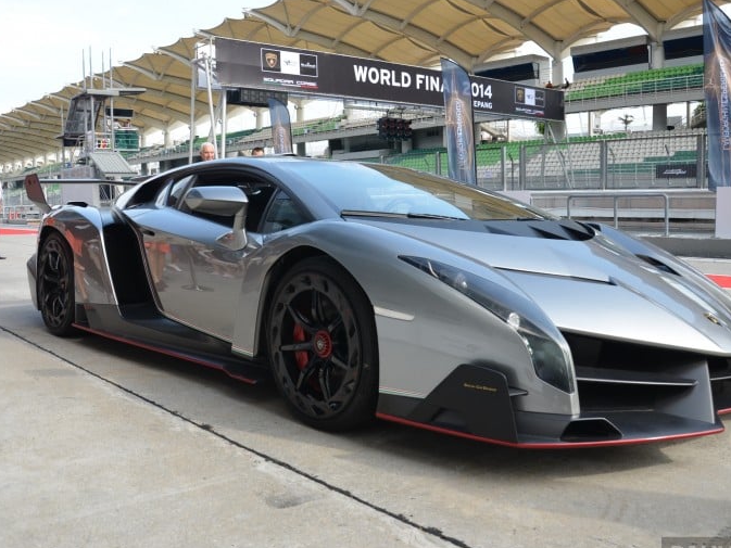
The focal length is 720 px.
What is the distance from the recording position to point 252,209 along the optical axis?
3.38m

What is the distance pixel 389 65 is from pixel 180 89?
4340cm

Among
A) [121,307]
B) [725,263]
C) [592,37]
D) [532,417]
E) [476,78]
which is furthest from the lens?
[592,37]

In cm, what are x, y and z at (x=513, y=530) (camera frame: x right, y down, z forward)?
(41, 71, 201)

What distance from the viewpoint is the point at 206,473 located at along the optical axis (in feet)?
8.03

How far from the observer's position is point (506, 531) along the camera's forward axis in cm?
200

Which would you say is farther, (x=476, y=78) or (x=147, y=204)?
(x=476, y=78)

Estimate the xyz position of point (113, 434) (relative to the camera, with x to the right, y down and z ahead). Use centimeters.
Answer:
(-99, 63, 286)

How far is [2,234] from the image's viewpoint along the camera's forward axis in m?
18.7

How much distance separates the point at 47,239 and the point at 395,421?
128 inches

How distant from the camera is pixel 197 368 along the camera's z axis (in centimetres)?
391

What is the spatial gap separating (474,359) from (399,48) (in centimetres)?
4883

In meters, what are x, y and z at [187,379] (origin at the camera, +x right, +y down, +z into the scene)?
(-0.90, 0.53, 3.68)

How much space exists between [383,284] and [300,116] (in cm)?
6336

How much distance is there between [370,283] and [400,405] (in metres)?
0.44

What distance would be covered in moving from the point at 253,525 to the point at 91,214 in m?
2.93

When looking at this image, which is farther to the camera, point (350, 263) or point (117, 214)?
point (117, 214)

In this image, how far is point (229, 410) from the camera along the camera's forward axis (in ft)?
10.3

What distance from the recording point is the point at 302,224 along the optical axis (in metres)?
3.07

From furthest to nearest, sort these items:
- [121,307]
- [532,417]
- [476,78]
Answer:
[476,78]
[121,307]
[532,417]

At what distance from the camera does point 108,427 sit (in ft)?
9.70

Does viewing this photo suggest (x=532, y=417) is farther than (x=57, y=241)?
No

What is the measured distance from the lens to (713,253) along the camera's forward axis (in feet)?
35.8
